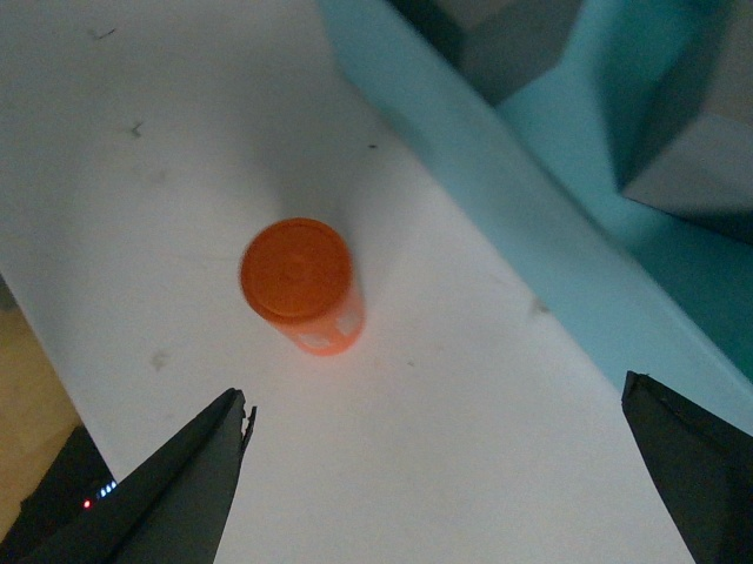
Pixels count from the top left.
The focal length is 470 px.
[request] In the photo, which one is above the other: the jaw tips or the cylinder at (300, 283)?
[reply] The cylinder at (300, 283).
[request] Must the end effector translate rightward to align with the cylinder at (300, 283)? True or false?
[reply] False
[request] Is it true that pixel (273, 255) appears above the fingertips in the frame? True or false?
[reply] True.
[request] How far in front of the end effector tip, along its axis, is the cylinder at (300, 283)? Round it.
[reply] About 3 inches.
